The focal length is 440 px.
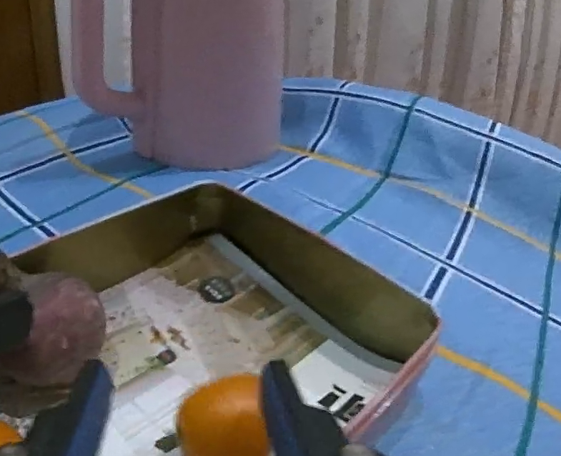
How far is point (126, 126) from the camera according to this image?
41.6 centimetres

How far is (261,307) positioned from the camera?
8.77 inches

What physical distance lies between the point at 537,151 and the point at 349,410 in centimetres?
29.5

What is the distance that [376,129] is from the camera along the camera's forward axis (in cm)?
39.5

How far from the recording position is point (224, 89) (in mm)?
337

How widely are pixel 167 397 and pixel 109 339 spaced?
0.146 ft

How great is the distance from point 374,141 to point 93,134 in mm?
264

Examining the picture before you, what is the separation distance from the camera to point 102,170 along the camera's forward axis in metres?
0.341

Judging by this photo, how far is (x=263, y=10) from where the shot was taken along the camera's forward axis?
0.319 meters

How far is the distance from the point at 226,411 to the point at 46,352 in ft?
0.238

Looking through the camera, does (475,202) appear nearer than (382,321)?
No

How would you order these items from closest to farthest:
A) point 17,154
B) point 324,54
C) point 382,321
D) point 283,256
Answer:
point 382,321
point 283,256
point 17,154
point 324,54

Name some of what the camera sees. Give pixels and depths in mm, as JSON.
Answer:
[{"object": "worktop", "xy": [552, 275], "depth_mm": 279}, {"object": "tall matte pink plastic jug", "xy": [194, 39], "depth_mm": 312}]

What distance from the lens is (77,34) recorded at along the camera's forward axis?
27.7 centimetres

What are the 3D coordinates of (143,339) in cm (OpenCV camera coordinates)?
(-6.4, 5.3, 19.4)

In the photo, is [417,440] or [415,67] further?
[415,67]

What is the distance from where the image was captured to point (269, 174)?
36.1 centimetres

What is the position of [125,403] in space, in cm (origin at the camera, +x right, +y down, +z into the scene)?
(-6.2, 7.3, 16.2)
